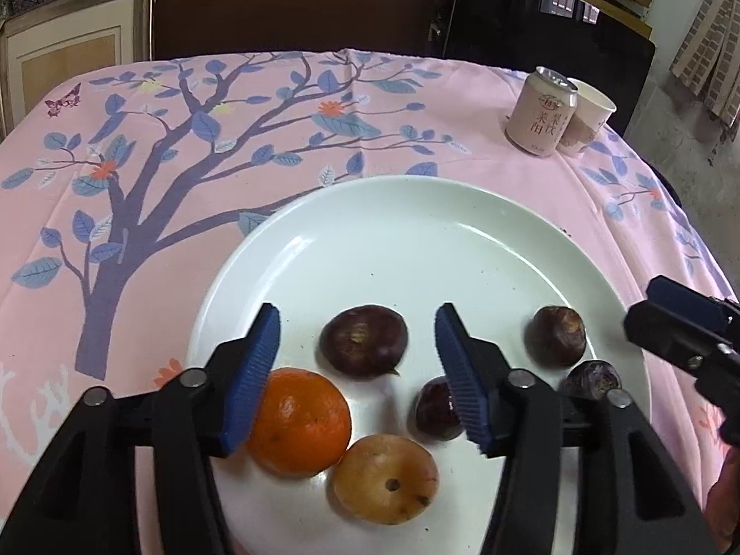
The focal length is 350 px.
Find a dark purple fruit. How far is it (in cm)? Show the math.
Position in the image: (363, 349)
Endpoints: (319, 342), (408, 342)
Size in the image = 408 - 319 = 89 px
True size ~ 4.2 cm
Distance = focal length * true size / size in the image = 350 * 4.2 / 89 = 16.5 cm
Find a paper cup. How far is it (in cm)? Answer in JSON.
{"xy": [585, 124], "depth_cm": 33.4}
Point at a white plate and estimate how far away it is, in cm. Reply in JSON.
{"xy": [418, 221], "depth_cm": 22.8}
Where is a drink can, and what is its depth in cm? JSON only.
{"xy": [541, 118], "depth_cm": 32.3}
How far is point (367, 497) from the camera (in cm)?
10.0
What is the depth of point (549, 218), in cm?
28.4
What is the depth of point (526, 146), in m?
0.35
